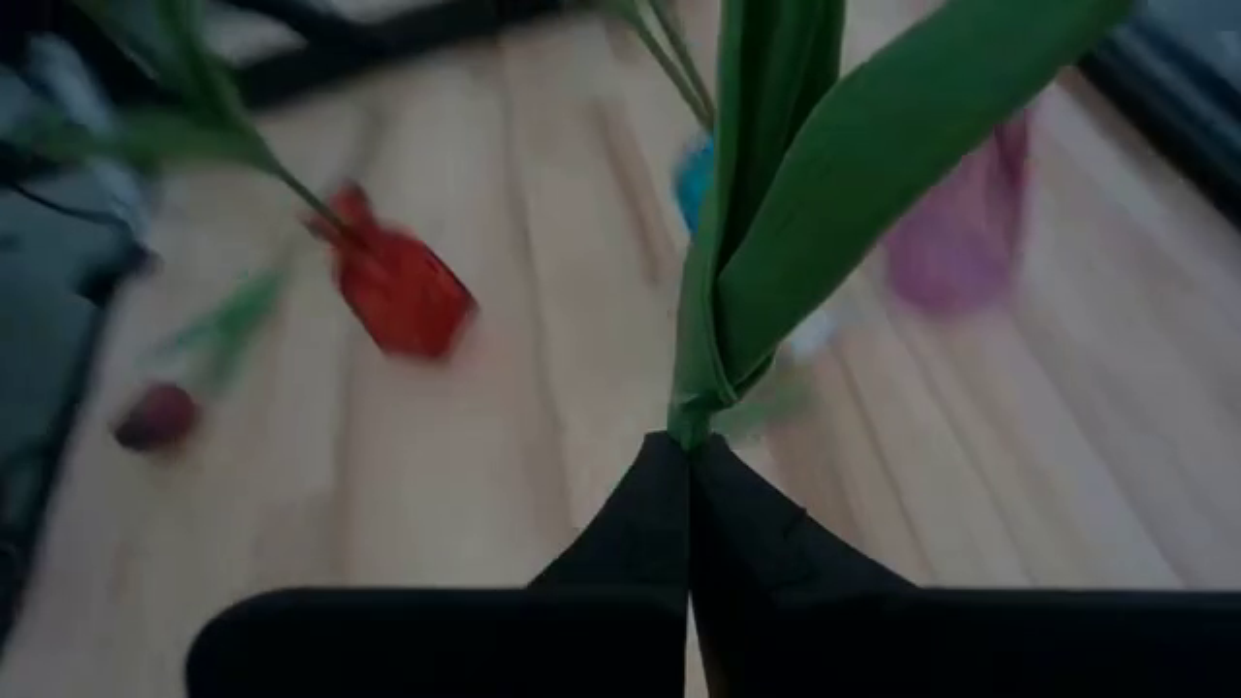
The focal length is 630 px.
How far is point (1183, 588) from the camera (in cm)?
25.4
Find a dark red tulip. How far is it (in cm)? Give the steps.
Position in the image: (158, 425)
Endpoints: (137, 402), (178, 443)
Apparent size = √((178 − 137)² + (443 − 402)²) = 58 px
Physical size ≈ 3.7 cm
Depth = focal length × physical size / apparent size = 630 × 3.7 / 58 = 40.2 cm
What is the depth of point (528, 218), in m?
0.44
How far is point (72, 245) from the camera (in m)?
0.52
